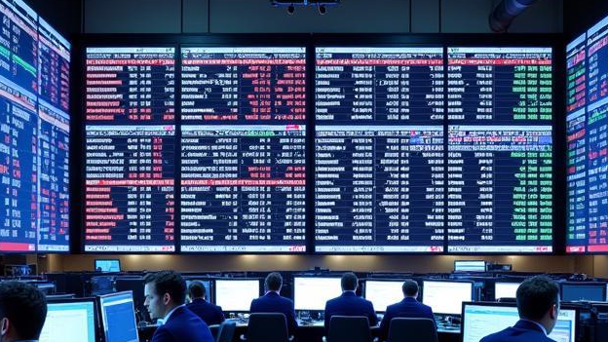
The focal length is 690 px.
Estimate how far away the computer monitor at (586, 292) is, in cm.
566.0
